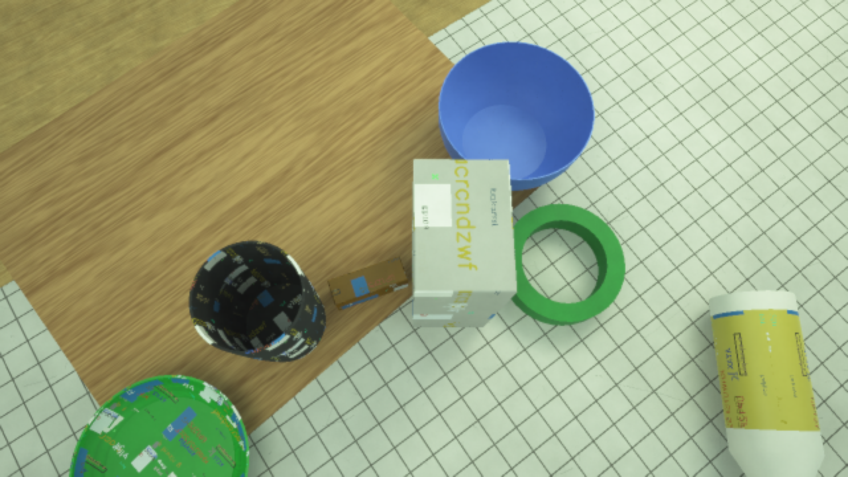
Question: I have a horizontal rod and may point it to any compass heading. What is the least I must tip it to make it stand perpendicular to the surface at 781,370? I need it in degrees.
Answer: 81

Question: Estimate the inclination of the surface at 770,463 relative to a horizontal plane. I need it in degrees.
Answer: 48

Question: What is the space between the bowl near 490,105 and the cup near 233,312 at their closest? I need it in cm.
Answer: 16.1

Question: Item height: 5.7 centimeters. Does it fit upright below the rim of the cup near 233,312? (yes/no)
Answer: yes

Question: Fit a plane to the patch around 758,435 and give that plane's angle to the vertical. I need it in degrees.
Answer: 41

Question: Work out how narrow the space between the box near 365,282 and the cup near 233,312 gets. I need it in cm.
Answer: 1.0

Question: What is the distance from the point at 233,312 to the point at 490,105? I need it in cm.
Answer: 31.1

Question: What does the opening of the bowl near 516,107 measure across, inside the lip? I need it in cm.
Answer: 13.4

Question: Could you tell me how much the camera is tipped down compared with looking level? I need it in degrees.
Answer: 73

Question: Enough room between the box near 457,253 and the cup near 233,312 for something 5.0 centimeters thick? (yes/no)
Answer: yes

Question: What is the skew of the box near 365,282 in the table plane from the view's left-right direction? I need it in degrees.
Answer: 20

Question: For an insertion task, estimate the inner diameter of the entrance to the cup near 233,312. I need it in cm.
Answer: 7.3

